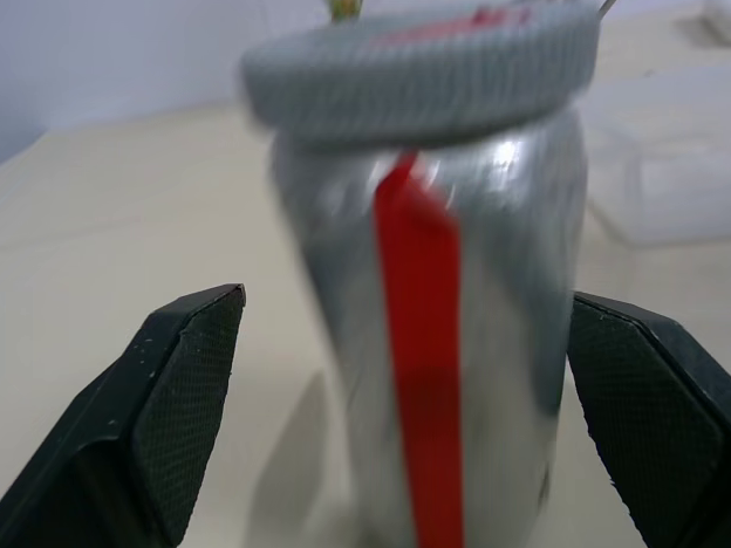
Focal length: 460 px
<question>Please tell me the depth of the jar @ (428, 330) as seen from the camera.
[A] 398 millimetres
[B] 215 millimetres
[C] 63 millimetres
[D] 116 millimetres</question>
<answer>C</answer>
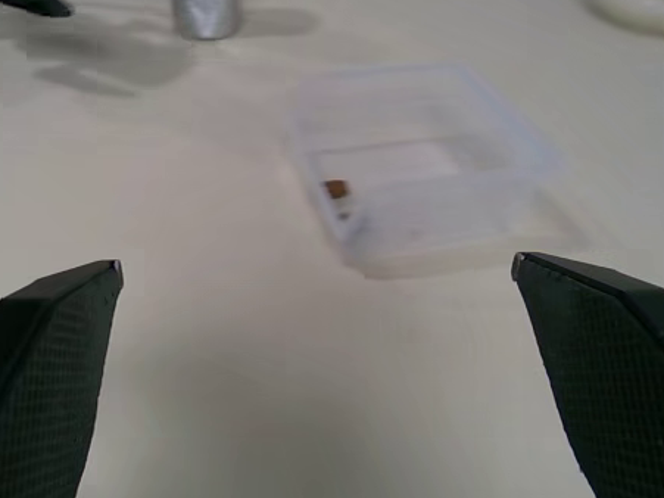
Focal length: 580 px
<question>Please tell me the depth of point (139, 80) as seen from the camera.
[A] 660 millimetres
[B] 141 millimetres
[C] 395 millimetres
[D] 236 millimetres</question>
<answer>C</answer>
